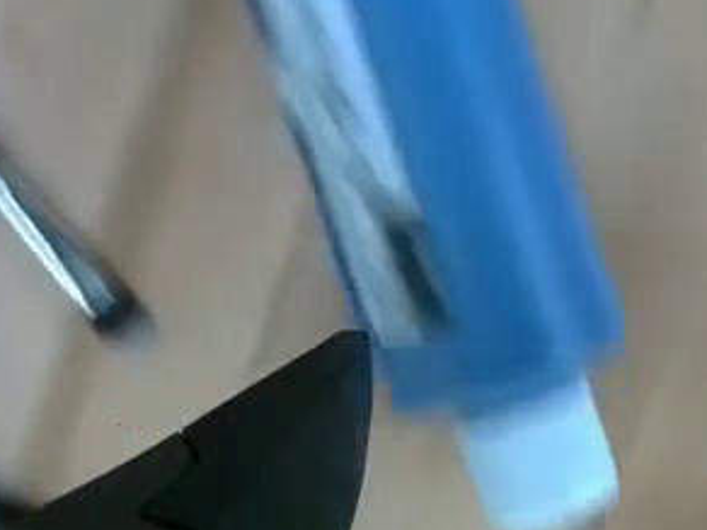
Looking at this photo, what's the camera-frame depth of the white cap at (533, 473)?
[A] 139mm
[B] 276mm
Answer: A
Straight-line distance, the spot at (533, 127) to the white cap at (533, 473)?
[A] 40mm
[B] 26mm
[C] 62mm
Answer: C
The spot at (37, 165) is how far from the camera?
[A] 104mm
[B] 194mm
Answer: B
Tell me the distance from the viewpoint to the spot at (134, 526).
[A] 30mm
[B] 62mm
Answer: B
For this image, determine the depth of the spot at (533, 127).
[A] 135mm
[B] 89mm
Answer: A
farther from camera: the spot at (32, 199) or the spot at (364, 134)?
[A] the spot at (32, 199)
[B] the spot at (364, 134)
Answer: A
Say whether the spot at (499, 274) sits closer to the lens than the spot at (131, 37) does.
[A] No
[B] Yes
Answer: B
